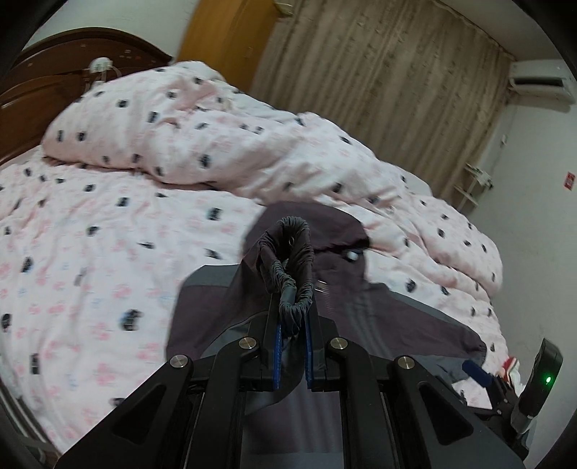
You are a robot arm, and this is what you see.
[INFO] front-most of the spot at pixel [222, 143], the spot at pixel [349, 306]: spot at pixel [349, 306]
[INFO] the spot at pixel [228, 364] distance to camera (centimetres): 6.3
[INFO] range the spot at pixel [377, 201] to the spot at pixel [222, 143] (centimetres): 38.0
